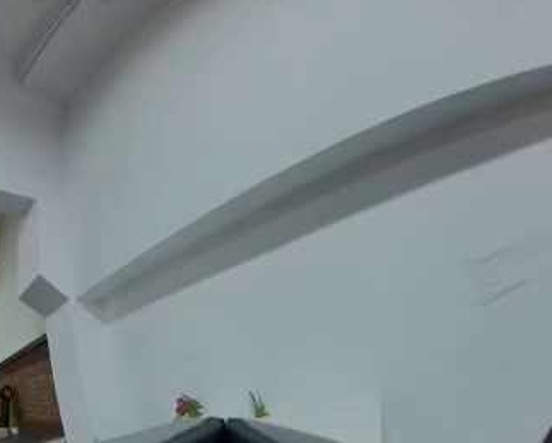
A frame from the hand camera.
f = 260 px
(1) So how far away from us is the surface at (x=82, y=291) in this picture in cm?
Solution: ~103.1 centimetres
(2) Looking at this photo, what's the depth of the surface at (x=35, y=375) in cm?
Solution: ~139.1 centimetres
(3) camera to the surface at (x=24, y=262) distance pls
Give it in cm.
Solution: ~107.7 centimetres
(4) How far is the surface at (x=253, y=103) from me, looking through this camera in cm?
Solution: ~91.2 centimetres
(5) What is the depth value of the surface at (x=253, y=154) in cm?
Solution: ~84.6 centimetres
